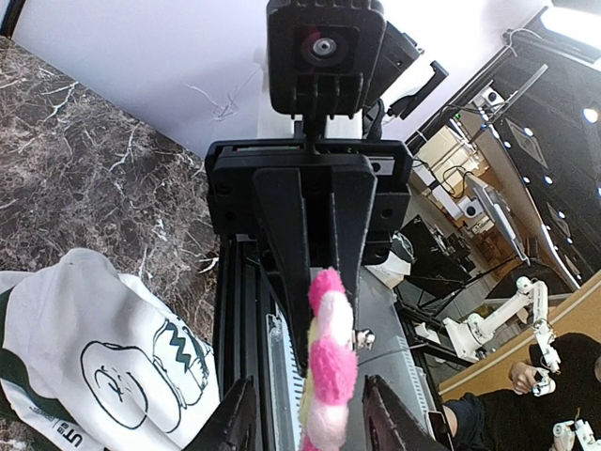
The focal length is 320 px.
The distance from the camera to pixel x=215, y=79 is 25.0 inches.
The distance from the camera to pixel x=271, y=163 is 5.4 inches.
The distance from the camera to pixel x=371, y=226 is 6.7 inches.
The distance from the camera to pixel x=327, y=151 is 6.0 inches.
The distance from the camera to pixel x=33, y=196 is 12.5 inches.
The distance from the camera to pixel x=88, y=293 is 6.1 inches.
